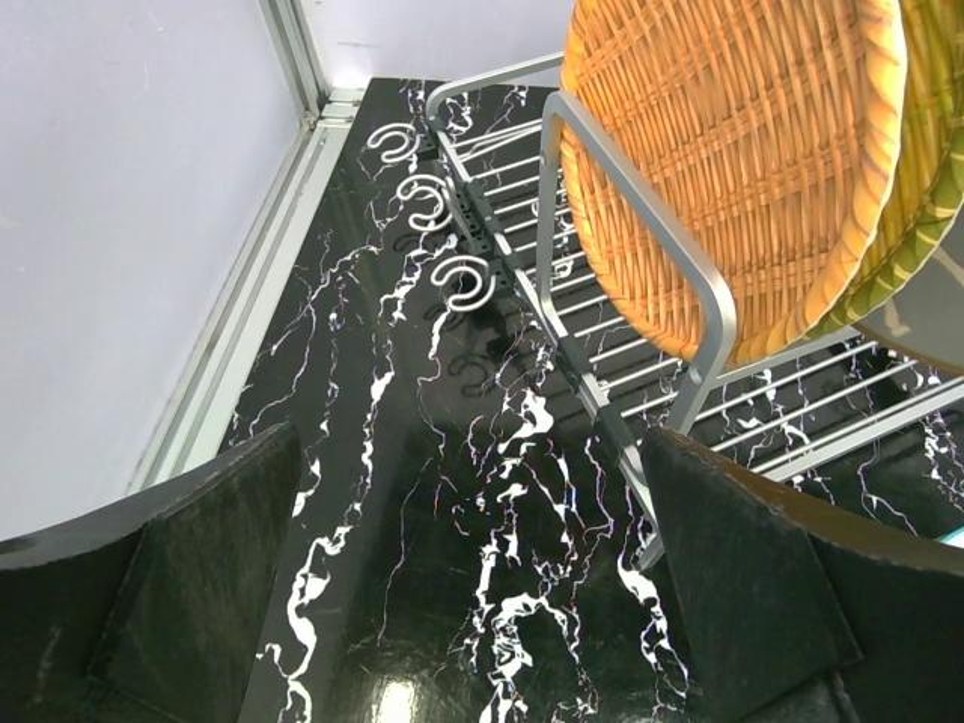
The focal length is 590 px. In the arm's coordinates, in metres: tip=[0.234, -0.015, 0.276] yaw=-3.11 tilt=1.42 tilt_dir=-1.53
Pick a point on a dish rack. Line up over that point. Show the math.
Dish rack: pixel (509, 210)
Where the gripper would land: (499, 616)
Offset right in the picture ≈ 0.010 m
Offset up in the picture ≈ 0.359 m
Picture right, in the arm's axes = (cos(yaw), sin(yaw)) = (cos(-3.11), sin(-3.11)) = (-1.000, -0.032)
Picture up, in the arm's axes = (-sin(yaw), cos(yaw)) = (0.032, -1.000)
Move = offset right × picture right + offset up × picture up = 0.010 × (-1.000, -0.032) + 0.359 × (0.032, -1.000) = (0.001, -0.359) m
Goal = tip + move = (0.234, -0.015) + (0.001, -0.359) = (0.235, -0.374) m
Length of the move = √(0.001² + (-0.359)²) = 0.359 m
Already lined up (within 0.02 m)? 0.359 ≥ 0.02, so no
